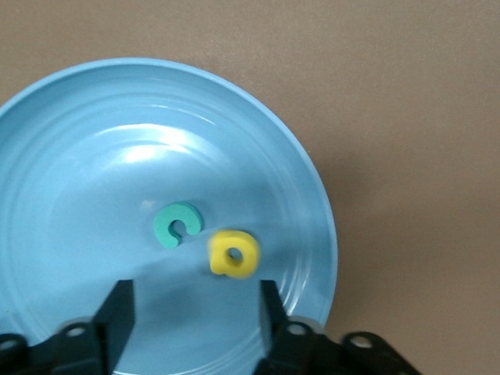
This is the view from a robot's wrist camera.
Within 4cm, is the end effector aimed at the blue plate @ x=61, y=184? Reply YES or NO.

NO.

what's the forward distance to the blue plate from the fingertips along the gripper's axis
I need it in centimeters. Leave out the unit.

2.6

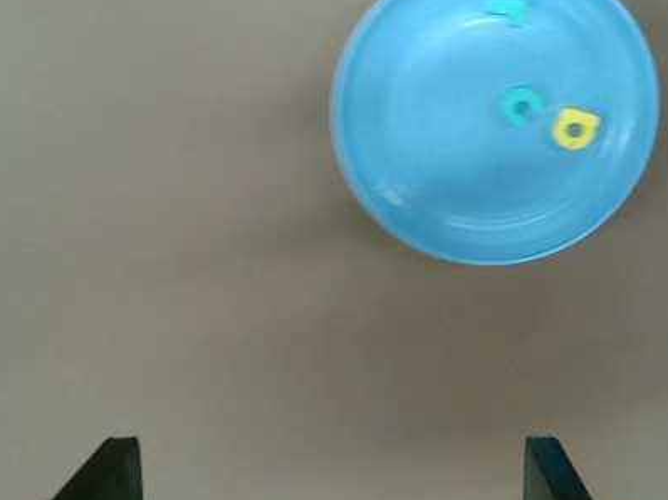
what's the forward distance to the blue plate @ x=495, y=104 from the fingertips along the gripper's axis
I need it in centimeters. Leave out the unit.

26.0

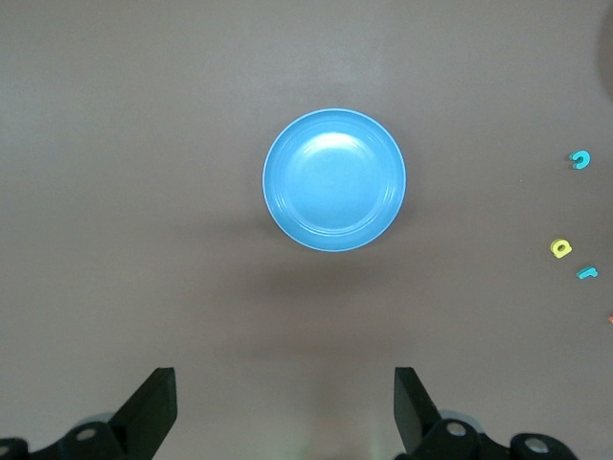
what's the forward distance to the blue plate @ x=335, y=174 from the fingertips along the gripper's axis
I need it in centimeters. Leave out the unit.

37.4

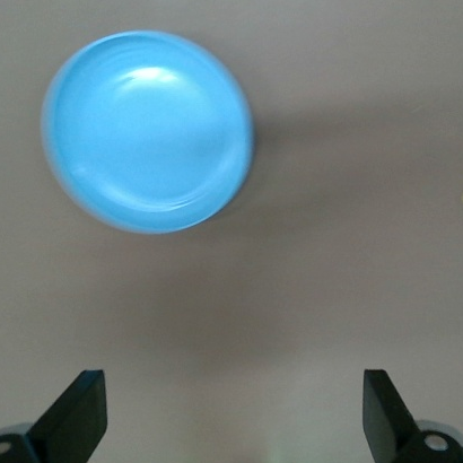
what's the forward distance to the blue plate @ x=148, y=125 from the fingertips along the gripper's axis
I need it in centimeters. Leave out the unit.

28.8

